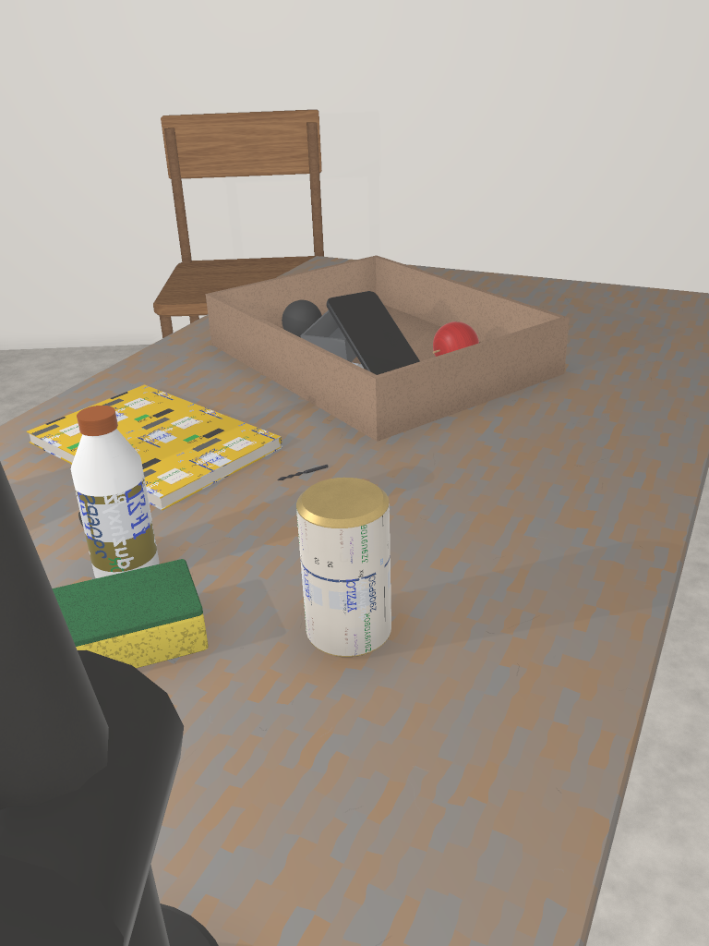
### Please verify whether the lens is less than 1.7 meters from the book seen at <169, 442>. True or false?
True

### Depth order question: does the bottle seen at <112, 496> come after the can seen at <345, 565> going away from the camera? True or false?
True

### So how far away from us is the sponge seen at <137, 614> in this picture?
Roughly 0.630 meters

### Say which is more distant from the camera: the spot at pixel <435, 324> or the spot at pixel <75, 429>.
The spot at pixel <435, 324>

